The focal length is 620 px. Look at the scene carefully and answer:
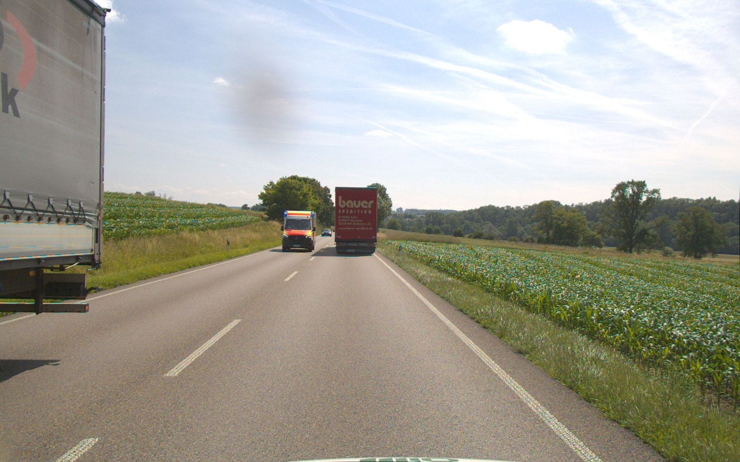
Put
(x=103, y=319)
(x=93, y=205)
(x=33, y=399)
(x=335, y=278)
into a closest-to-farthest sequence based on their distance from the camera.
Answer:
(x=33, y=399) → (x=93, y=205) → (x=103, y=319) → (x=335, y=278)

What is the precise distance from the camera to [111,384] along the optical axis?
6.16 meters

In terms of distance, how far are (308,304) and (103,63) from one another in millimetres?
6374

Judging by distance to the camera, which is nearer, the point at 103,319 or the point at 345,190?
the point at 103,319

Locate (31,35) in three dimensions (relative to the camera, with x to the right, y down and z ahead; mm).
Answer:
(-3255, -1722, 5872)

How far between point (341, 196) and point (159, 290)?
863 inches

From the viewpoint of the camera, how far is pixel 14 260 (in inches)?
227

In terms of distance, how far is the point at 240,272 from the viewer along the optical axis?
70.7 feet

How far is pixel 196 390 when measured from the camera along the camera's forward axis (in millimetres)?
5857

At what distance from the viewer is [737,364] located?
9271 millimetres

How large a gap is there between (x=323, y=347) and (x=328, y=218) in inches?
1139

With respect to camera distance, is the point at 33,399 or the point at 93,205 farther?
the point at 93,205

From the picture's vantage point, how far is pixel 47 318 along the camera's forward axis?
6440mm

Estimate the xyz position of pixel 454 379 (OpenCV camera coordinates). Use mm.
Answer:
(805, 1495, 6419)

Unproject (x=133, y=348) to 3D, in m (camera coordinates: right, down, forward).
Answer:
(-3.09, 1.47, 7.95)

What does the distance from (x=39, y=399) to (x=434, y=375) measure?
3.76m

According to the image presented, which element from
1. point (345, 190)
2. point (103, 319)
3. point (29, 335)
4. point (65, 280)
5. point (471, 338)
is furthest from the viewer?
point (345, 190)

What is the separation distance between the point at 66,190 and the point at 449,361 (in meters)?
4.56

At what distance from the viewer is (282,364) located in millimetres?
7092

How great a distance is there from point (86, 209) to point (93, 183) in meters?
0.33

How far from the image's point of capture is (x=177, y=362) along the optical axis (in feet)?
23.4

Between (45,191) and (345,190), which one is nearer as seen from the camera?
(45,191)

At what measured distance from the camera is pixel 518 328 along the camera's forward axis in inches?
349
